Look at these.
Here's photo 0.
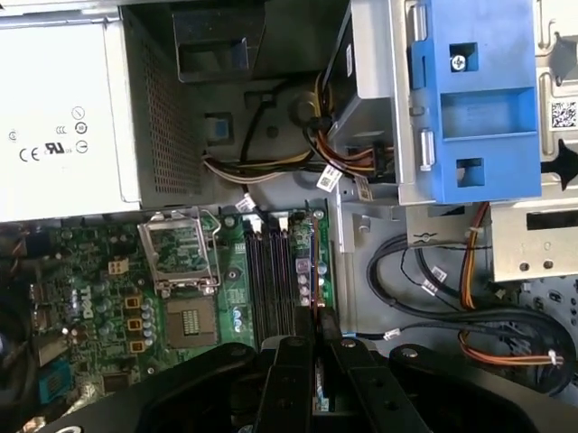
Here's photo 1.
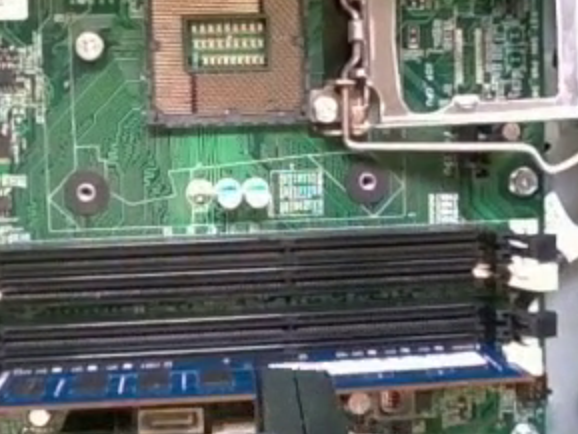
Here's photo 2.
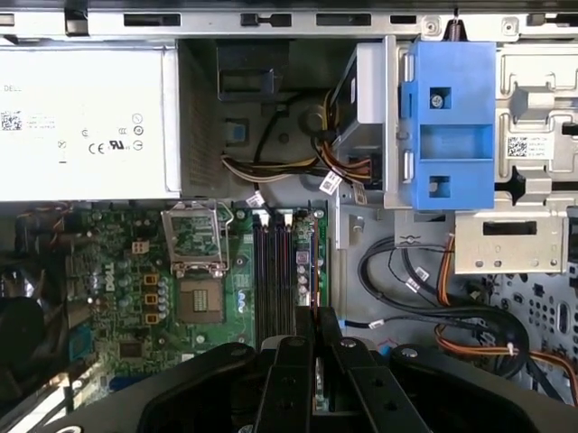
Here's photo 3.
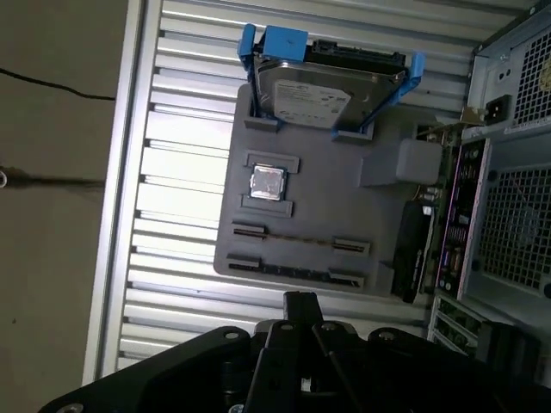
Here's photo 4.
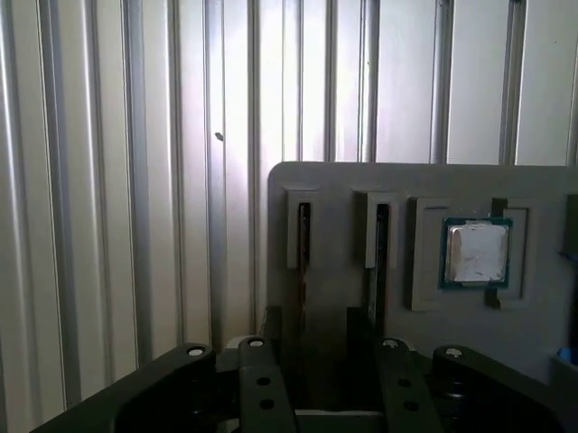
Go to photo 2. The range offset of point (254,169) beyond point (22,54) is 14.4 cm.
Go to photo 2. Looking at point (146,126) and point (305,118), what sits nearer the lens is point (146,126).
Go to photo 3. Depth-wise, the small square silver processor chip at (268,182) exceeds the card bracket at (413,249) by 4.9 cm.
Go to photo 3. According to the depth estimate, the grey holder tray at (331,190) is 36.6 cm from the camera.
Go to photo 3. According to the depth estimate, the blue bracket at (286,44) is 21.1 cm from the camera.
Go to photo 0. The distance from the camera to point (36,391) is 24.2 cm.
